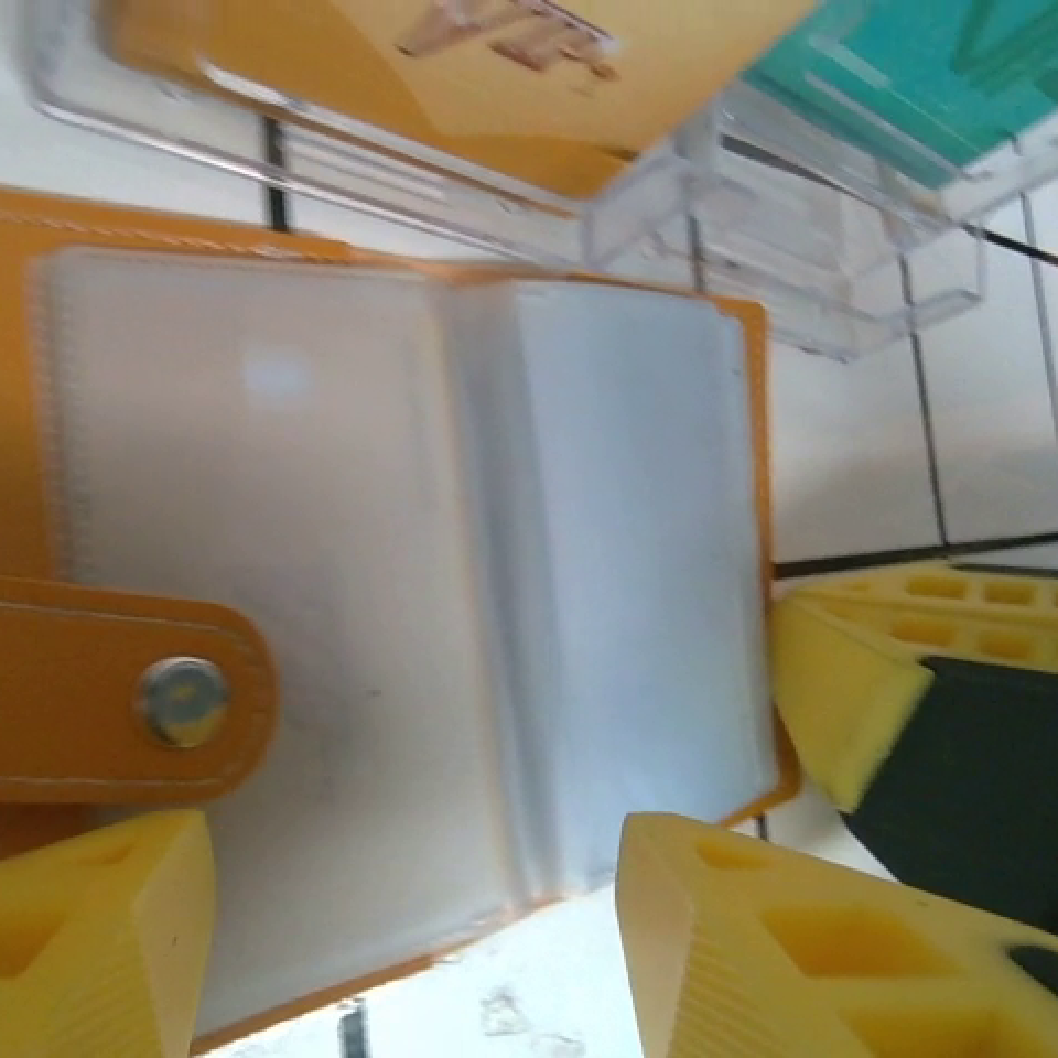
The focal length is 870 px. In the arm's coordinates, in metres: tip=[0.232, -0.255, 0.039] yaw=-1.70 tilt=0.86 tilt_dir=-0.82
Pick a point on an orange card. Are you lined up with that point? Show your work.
Orange card: pixel (364, 80)
Going straight down, the gripper lands at: (318, 825)
Error right in the image ≈ 0.001 m
Error up in the image ≈ 0.102 m
Image right, in the arm's axes = (cos(yaw), sin(yaw)) = (cos(-1.70), sin(-1.70)) = (-0.129, -0.992)
Image up, in the arm's axes = (-sin(yaw), cos(yaw)) = (0.992, -0.129)
Move = error right · image right + error up · image up = 0.001 · (-0.129, -0.992) + 0.102 · (0.992, -0.129) = (0.101, -0.014) m
Goal = tip + move = (0.232, -0.255) + (0.101, -0.014) = (0.333, -0.269) m
Length of the move = √(0.101² + (-0.014)²) = 0.102 m
Lined up (within 0.02 m)? 0.102 ≥ 0.02, so no
